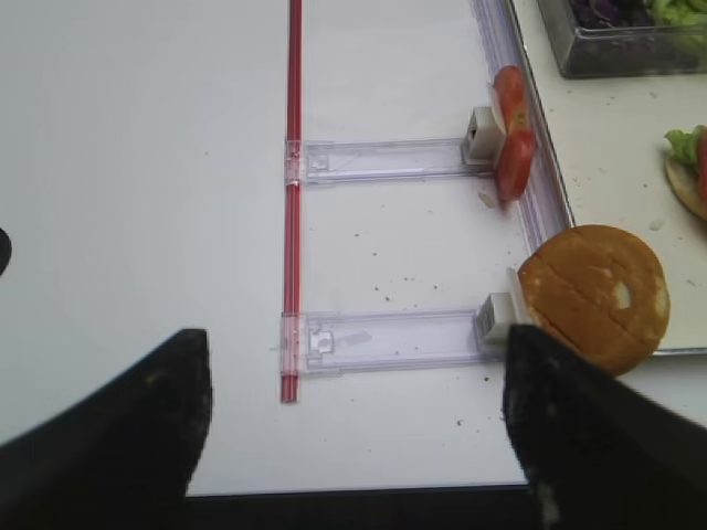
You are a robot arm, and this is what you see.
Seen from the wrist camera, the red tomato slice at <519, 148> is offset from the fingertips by 4 inches to the right.
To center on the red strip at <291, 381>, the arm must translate left.
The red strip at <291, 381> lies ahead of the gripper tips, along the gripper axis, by 7 inches.
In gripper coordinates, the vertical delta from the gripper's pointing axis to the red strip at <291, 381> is 5 inches down.
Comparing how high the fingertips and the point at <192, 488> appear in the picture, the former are higher.
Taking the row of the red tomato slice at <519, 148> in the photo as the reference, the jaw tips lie below it.
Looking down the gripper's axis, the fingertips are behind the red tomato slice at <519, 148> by 9 inches.
